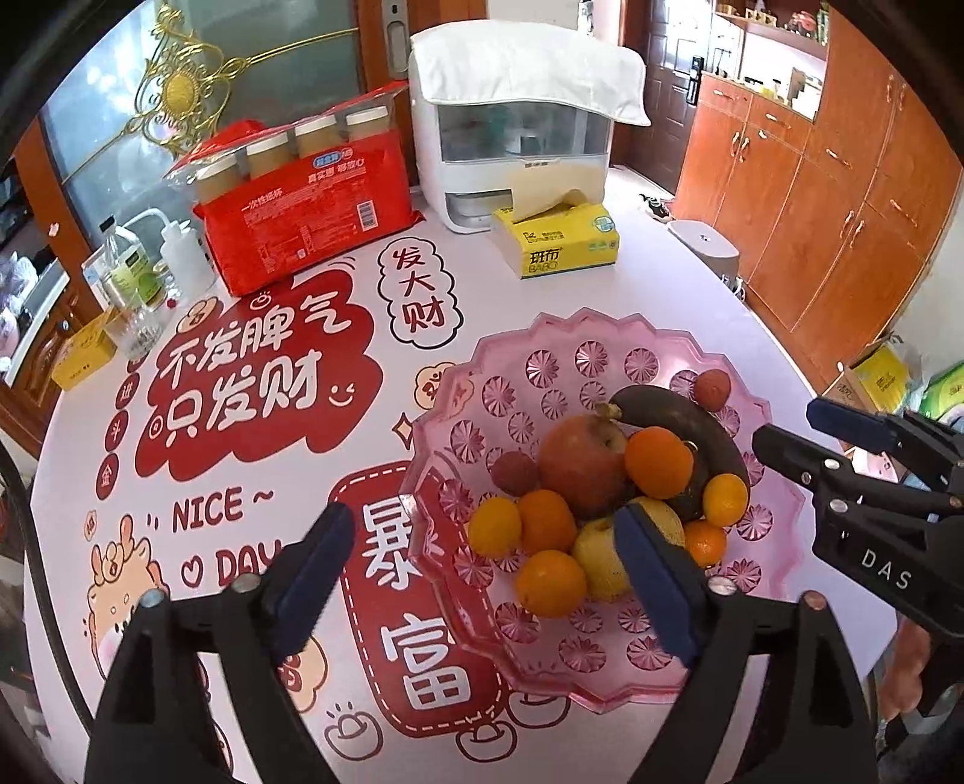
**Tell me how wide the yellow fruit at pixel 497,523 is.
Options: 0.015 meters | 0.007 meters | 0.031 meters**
0.031 meters

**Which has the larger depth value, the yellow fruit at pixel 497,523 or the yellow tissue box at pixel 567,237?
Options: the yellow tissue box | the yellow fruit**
the yellow tissue box

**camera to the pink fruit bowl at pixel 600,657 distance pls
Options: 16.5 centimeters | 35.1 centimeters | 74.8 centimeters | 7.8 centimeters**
16.5 centimeters

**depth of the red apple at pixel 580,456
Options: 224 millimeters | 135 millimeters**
224 millimeters

